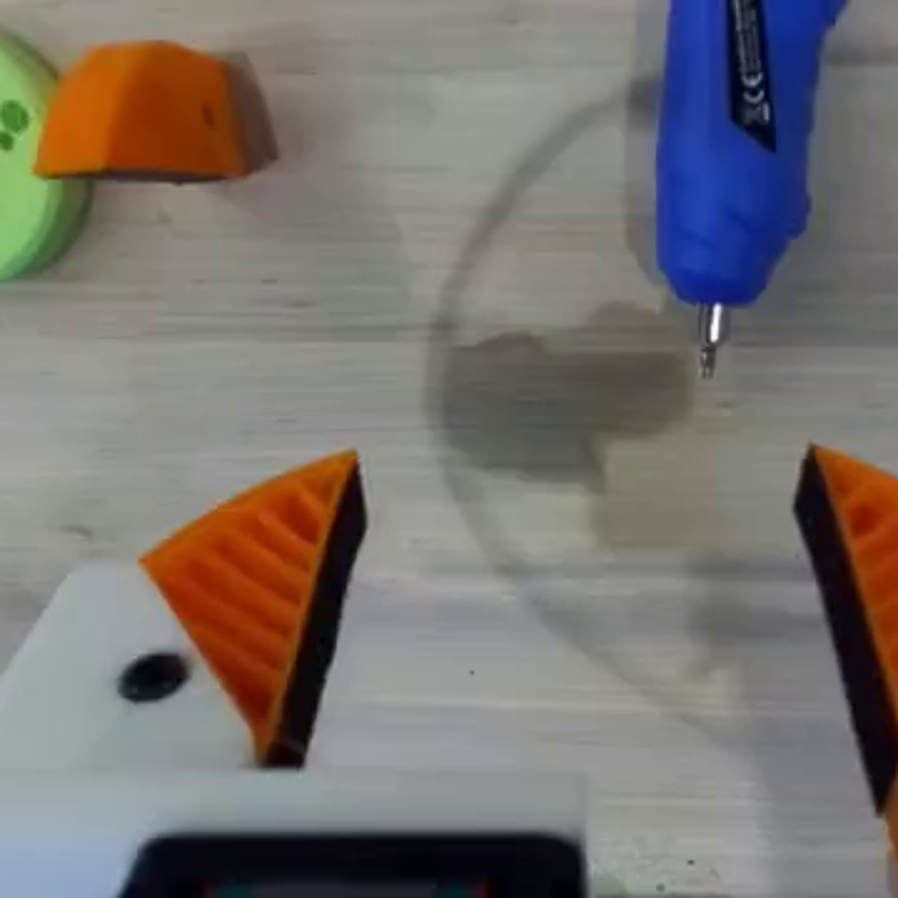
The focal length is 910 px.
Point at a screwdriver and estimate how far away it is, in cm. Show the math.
Pixel: (739, 138)
Edges: (657, 174), (806, 188)
Size in pixels = sqrt((806 - 657)^2 + (188 - 174)^2) = 150 px
True size: about 4.5 cm
Distance = focal length * true size / size in pixels = 910 * 4.5 / 150 = 27.3 cm
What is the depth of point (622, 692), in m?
0.358
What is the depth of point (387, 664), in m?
0.362
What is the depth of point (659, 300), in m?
0.319
